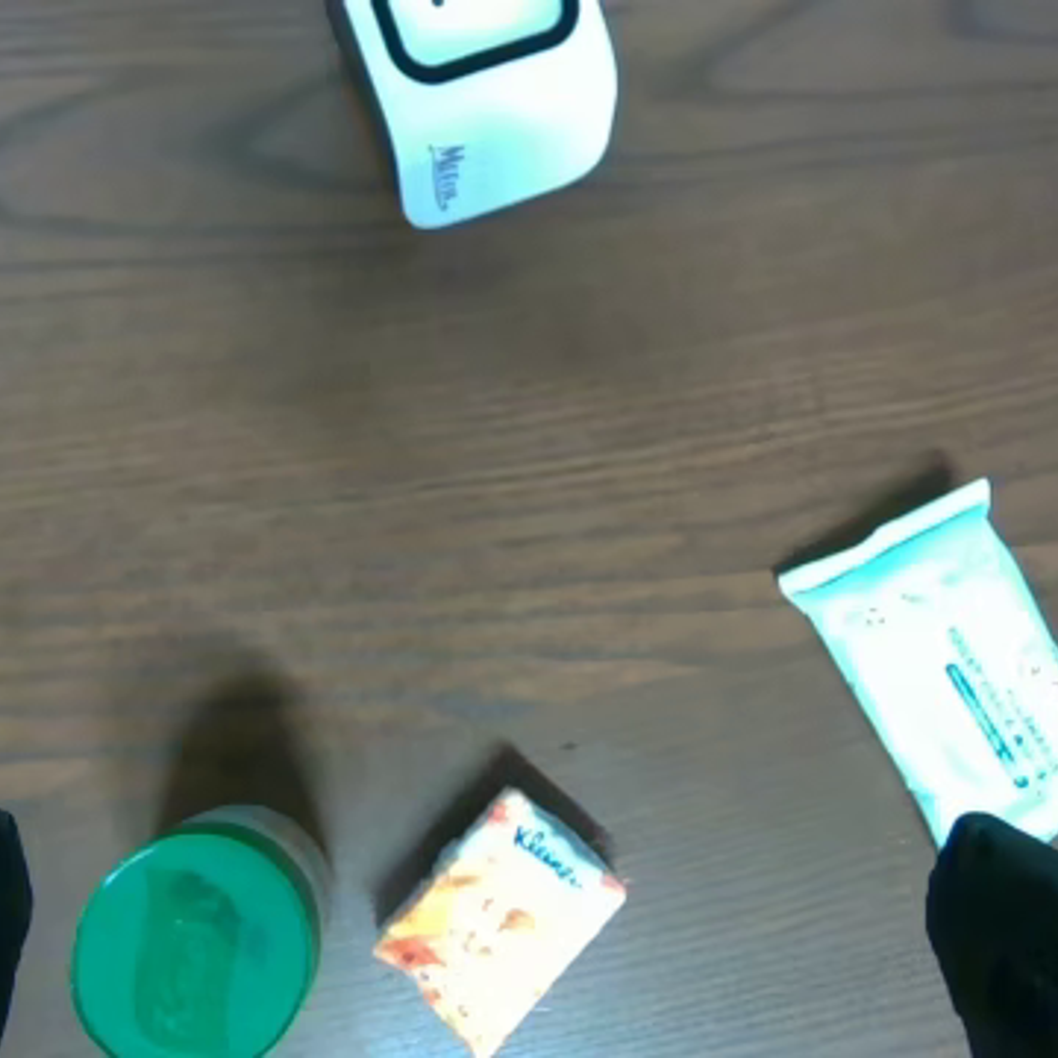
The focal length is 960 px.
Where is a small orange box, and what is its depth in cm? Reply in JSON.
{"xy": [501, 912], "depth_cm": 31.5}
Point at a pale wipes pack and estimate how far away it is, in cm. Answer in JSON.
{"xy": [968, 674], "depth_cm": 34.5}
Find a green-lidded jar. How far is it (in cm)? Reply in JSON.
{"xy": [198, 941], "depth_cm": 25.7}
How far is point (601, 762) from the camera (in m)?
0.36
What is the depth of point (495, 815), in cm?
32.3
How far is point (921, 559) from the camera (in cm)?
35.5
